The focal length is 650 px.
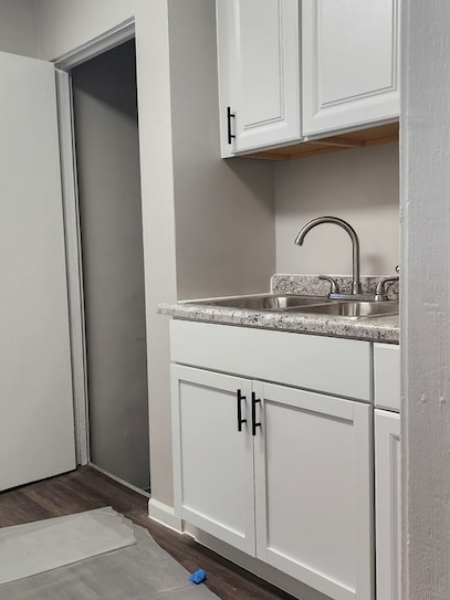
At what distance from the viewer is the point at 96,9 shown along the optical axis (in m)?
2.72

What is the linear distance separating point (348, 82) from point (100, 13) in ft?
4.08

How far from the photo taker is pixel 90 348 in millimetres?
3286

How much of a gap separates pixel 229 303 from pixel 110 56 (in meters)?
1.67

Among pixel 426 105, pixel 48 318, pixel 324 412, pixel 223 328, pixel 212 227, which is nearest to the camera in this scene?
pixel 426 105

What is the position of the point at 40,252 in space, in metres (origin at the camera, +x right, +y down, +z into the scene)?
(-0.87, -0.22, 3.03)

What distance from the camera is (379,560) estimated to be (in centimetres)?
160

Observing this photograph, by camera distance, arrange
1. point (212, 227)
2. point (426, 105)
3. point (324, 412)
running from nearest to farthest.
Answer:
point (426, 105) < point (324, 412) < point (212, 227)

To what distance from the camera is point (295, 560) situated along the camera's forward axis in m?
1.86

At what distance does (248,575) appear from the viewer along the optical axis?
83.9 inches

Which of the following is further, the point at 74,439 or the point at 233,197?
the point at 74,439

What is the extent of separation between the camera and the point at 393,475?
1.56 metres

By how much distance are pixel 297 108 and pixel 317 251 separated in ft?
1.97

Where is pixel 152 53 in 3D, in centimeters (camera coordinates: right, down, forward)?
(-27, -92, 244)

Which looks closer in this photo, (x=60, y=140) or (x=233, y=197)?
(x=233, y=197)

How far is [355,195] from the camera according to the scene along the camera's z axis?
7.96ft

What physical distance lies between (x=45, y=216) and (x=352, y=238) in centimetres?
151

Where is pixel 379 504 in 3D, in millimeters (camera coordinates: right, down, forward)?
(381, 504, 1593)

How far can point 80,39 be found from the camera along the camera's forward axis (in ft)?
9.30

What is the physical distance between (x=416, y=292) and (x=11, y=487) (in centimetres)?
250

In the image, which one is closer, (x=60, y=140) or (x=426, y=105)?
(x=426, y=105)

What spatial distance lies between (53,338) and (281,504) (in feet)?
5.24

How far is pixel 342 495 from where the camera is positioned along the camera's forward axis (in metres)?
1.71
